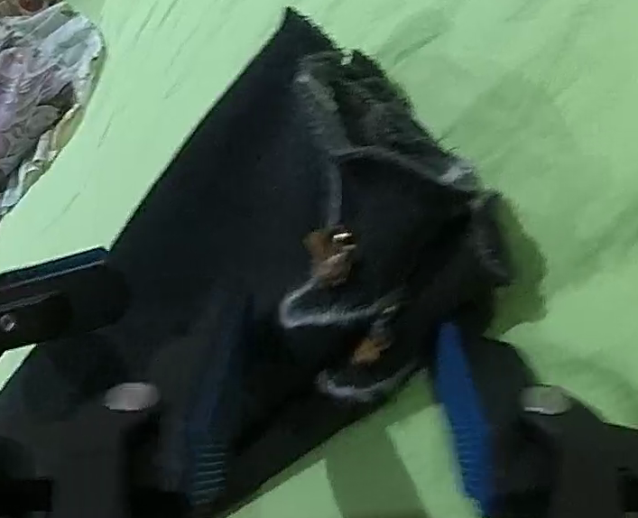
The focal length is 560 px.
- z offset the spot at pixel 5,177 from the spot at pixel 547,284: 0.404 m.
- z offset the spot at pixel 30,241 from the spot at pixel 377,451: 0.323 m.
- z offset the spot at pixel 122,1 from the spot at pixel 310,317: 0.324 m.
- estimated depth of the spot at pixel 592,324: 0.093 m.
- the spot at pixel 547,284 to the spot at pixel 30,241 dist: 0.450 m.
